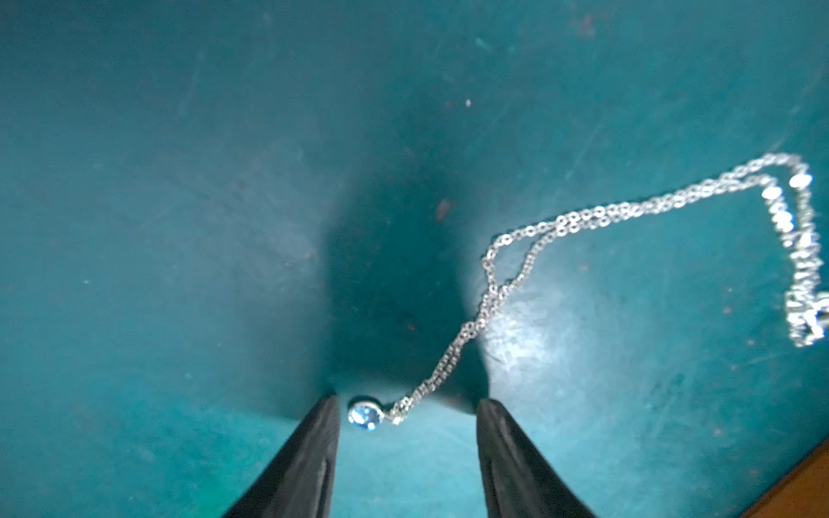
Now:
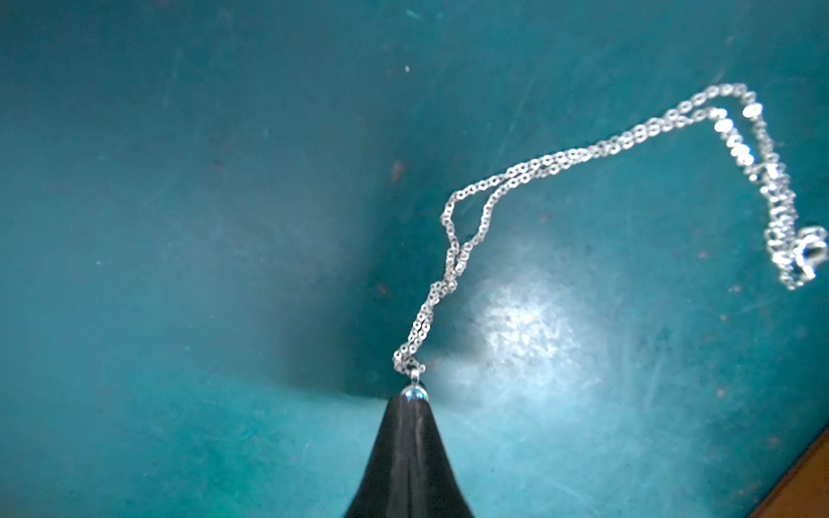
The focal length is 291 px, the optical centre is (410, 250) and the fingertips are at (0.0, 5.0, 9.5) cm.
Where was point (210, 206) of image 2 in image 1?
[226, 231]
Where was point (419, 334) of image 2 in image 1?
[444, 371]
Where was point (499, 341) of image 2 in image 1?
[522, 380]
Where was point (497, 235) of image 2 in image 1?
[537, 280]
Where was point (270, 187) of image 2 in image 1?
[298, 215]
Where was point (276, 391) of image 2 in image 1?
[283, 421]
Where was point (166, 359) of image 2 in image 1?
[160, 385]
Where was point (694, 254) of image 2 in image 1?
[719, 309]
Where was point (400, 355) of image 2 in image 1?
[422, 391]
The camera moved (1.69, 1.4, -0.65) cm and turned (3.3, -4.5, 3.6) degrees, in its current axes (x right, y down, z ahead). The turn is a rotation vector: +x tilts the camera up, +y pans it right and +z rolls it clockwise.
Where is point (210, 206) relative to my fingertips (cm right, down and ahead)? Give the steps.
Match in image 1: (226, 231)
Lens distortion: small
Corrected for the turn = (226, 231) rotated by (-3.3, 4.5, -3.6) degrees = (256, 259)
Shift in y = 259 - 206 = 53 px
Pixels from centre = 259 - 250 = 9 px
Depth = (focal length * move down - pixels from centre * move ahead) / shift = (291 * 1.4 - 9 * (-0.65)) / 53 = (407.4 - (-5.85)) / 53 = 413.25 / 53 = 7.8 cm
Right of the camera = (x - centre x) * depth / focal length = (210 - 410) * 7.8 / 291 = -5.4 cm
Down from the camera = (y - centre y) * depth / focal length = (206 - 250) * 7.8 / 291 = -1.2 cm
From the fingertips = (right, down, depth) - fingertips = (-5.4, -1.2, 7.8) - (0.0, 5.0, 9.5) = (-5.4, -6.2, -1.7) cm
Would the fingertips close on that exact spot? no
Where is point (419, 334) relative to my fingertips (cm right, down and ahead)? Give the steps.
Match in image 1: (444, 371)
Lens distortion: small
Corrected for the turn = (444, 371) rotated by (-3.3, 4.5, -3.6) degrees = (477, 390)
Shift in x = 477 - 419 = 58 px
Pixels from centre = 477 - 410 = 67 px
Depth = (focal length * move right - pixels from centre * move ahead) / shift = (291 * 1.69 - 67 * (-0.65)) / 58 = (491.79 - (-43.55)) / 58 = 535.34 / 58 = 9.2 cm
Right of the camera: about 0.3 cm
Down from the camera: about 2.5 cm
From the fingertips = (right, down, depth) - fingertips = (0.3, 2.5, 9.2) - (0.0, 5.0, 9.5) = (0.3, -2.5, -0.3) cm
Would the fingertips close on that exact spot? no
